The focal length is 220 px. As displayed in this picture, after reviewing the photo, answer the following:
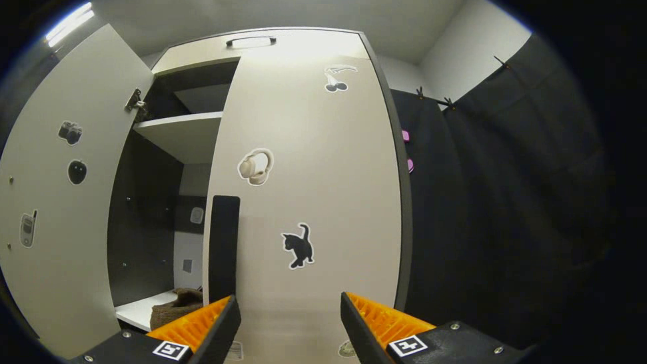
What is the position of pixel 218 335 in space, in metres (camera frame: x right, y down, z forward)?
(-0.054, 0.098, 0.078)

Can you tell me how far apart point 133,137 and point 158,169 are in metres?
0.129

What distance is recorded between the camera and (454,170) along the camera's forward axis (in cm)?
86.3

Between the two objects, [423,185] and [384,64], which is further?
[384,64]

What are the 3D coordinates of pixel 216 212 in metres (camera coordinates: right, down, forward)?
(-0.112, 0.036, 0.202)

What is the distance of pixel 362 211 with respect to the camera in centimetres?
26.3

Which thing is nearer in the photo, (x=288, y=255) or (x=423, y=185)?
(x=288, y=255)

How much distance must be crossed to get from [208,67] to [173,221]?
0.471 meters

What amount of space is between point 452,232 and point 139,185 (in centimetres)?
106.3

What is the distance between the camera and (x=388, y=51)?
5.840ft

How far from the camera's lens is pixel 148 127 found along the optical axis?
306mm

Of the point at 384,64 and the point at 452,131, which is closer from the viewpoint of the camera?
the point at 452,131

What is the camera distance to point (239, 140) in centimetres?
27.1

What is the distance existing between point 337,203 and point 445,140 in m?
0.940

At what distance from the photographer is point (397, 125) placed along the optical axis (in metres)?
0.316

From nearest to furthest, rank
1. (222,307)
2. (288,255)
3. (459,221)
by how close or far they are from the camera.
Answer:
(222,307)
(288,255)
(459,221)

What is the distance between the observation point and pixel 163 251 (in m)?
0.412

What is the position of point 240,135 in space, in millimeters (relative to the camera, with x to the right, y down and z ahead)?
(-113, -76, 274)

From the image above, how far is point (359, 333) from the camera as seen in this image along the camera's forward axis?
0.090 metres

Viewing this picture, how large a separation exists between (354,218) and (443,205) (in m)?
0.733

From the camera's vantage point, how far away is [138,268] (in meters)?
0.296

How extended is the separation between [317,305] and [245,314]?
3.55 inches

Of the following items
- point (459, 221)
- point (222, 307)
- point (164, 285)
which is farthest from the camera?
point (459, 221)
